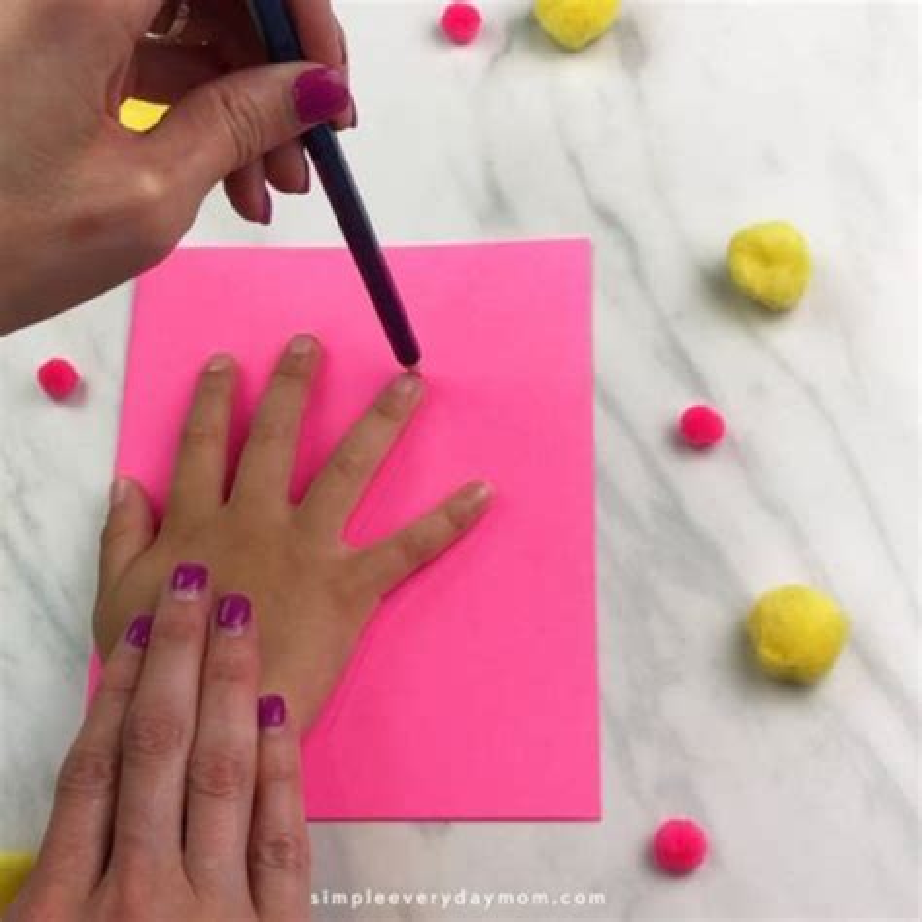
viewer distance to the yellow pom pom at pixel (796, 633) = 64 cm
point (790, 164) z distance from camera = 71 cm
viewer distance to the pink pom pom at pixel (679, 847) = 62 cm
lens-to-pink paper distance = 66 cm
